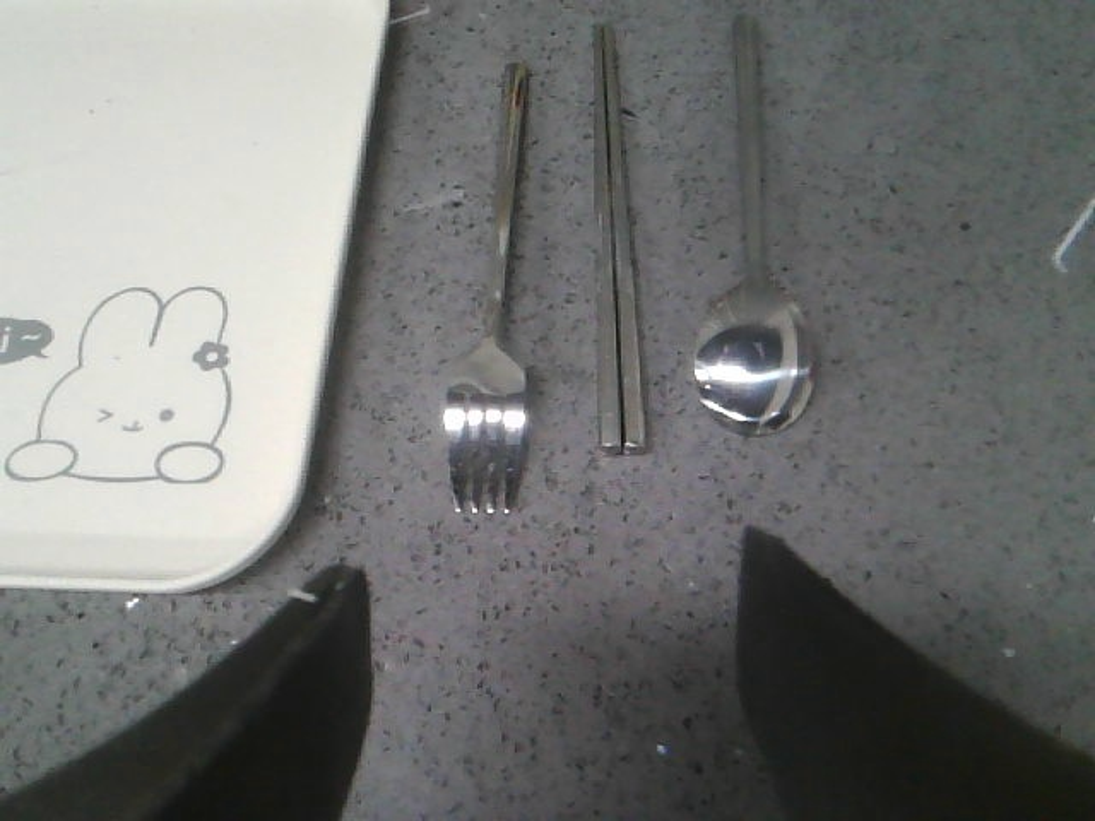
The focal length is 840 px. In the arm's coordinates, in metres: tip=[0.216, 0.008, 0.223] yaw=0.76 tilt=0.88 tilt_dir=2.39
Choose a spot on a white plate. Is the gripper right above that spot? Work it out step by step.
White plate: pixel (183, 135)
Spot straight below the gripper: (596, 737)
Error right in the picture: about -0.147 m
Error up in the picture: about 0.216 m
Picture right, in the arm's axes = (cos(yaw), sin(yaw)) = (cos(0.76), sin(0.76)) = (0.725, 0.689)
Picture up, in the arm's axes = (-sin(yaw), cos(yaw)) = (-0.689, 0.725)
Move = error right * picture right + error up * picture up = -0.147 * (0.725, 0.689) + 0.216 * (-0.689, 0.725) = (-0.255, 0.055) m
Target = tip + move = (0.216, 0.008) + (-0.255, 0.055) = (-0.039, 0.063) m
Length of the move = sqrt((-0.255)^2 + 0.055^2) = 0.261 m
Lined up (within 0.02 m)? 0.261 >= 0.02, so no
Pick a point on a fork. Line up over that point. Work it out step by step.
Fork: pixel (485, 418)
Spot straight below the gripper: (596, 737)
Error right in the picture: about -0.030 m
Error up in the picture: about 0.092 m
Picture right, in the arm's axes = (cos(yaw), sin(yaw)) = (cos(0.76), sin(0.76)) = (0.725, 0.689)
Picture up, in the arm's axes = (-sin(yaw), cos(yaw)) = (-0.689, 0.725)
Move = error right * picture right + error up * picture up = -0.030 * (0.725, 0.689) + 0.092 * (-0.689, 0.725) = (-0.085, 0.046) m
Target = tip + move = (0.216, 0.008) + (-0.085, 0.046) = (0.131, 0.054) m
Length of the move = sqrt((-0.085)^2 + 0.046^2) = 0.097 m
Lined up to begin with (within 0.02 m)? 0.097 >= 0.02, so no
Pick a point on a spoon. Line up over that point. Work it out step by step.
Spoon: pixel (755, 358)
Spot straight below the gripper: (596, 737)
Error right in the picture: about 0.055 m
Error up in the picture: about 0.110 m
Picture right, in the arm's axes = (cos(yaw), sin(yaw)) = (cos(0.76), sin(0.76)) = (0.725, 0.689)
Picture up, in the arm's axes = (-sin(yaw), cos(yaw)) = (-0.689, 0.725)
Move = error right * picture right + error up * picture up = 0.055 * (0.725, 0.689) + 0.110 * (-0.689, 0.725) = (-0.036, 0.118) m
Target = tip + move = (0.216, 0.008) + (-0.036, 0.118) = (0.180, 0.126) m
Length of the move = sqrt((-0.036)^2 + 0.118^2) = 0.123 m
Lined up to begin with (within 0.02 m)? 0.123 >= 0.02, so no
